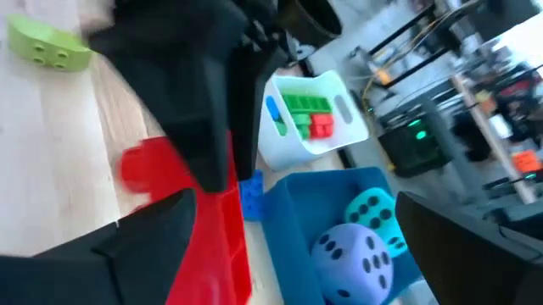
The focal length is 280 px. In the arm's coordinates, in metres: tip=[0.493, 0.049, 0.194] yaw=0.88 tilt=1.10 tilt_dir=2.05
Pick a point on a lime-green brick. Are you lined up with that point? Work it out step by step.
Lime-green brick: pixel (47, 46)
Going straight down, the gripper lands at: (234, 231)
Offset right in the picture ≈ -0.138 m
Offset up in the picture ≈ 0.171 m
Picture right, in the arm's axes = (cos(yaw), sin(yaw)) = (cos(0.88), sin(0.88)) = (0.637, 0.771)
Picture up, in the arm's axes = (-sin(yaw), cos(yaw)) = (-0.771, 0.637)
Move = offset right × picture right + offset up × picture up = -0.138 × (0.637, 0.771) + 0.171 × (-0.771, 0.637) = (-0.220, 0.003) m
Goal = tip + move = (0.493, 0.049) + (-0.220, 0.003) = (0.273, 0.052) m
Length of the move = √((-0.220)² + 0.003²) = 0.220 m
Lined up (within 0.02 m)? 0.220 ≥ 0.02, so no
